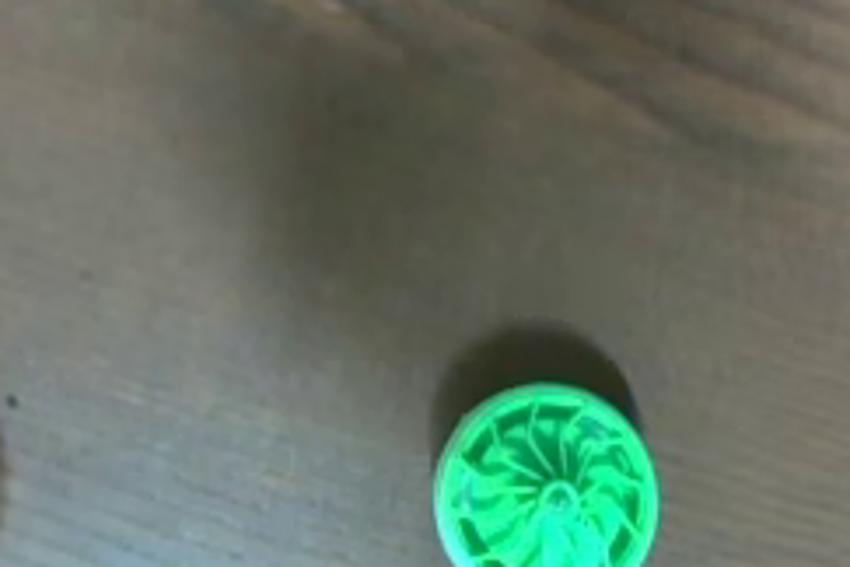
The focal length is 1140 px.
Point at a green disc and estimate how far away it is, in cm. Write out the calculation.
Pixel: (547, 484)
Edge pixels: (435, 498), (655, 498)
Apparent span = 655 − 435 = 220 px
True span ≈ 5.0 cm
Distance from the camera = focal length × true span ÷ apparent span = 1140 × 5.0 ÷ 220 = 25.9 cm
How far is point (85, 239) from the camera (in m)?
0.289
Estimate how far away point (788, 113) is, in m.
0.307
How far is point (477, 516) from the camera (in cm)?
25.7
